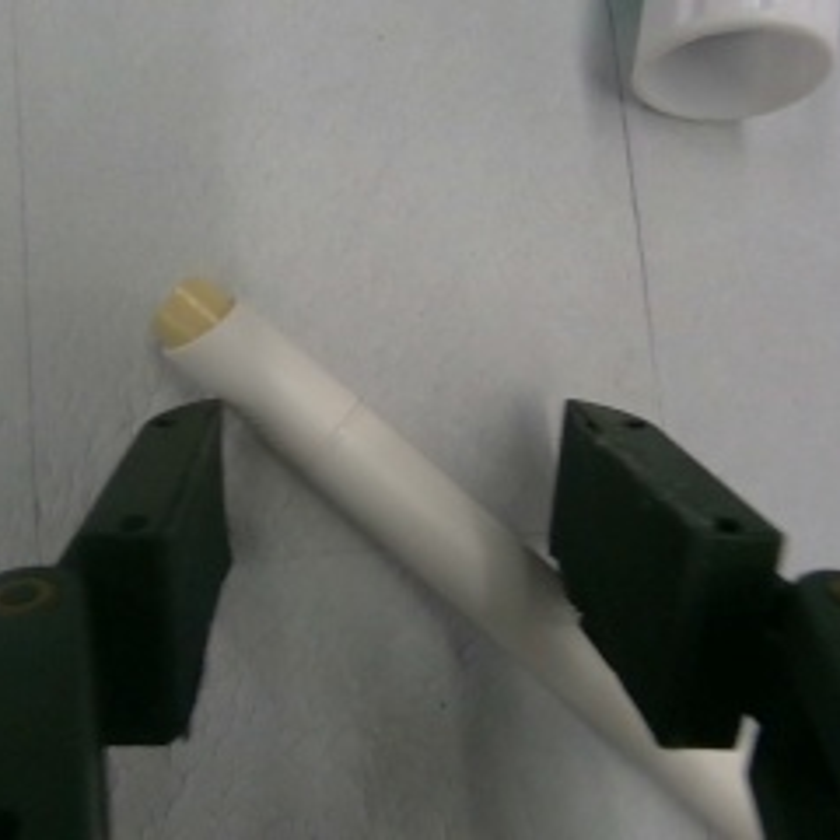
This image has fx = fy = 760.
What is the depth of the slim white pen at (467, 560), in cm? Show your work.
True size ≈ 1.3 cm
Edges: (439, 593), (499, 524)
Size in pixels = √((499 - 439)² + (593 - 524)²) = 91 px
Depth = focal length × true size / size in pixels = 760 × 1.3 / 91 = 10.9 cm
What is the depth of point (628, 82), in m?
0.119
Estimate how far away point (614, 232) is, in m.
0.117
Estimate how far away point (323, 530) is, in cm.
11.0
